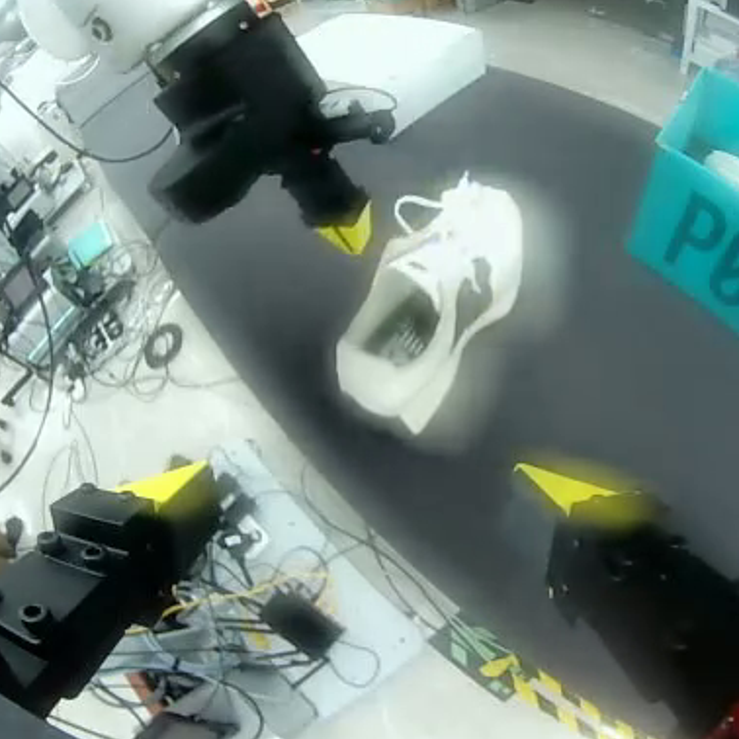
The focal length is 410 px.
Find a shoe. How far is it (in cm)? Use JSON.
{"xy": [448, 276], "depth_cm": 33.2}
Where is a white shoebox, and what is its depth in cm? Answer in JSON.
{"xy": [409, 57], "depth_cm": 56.0}
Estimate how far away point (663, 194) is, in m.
0.313
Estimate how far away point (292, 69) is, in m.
0.185
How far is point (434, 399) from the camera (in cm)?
36.6
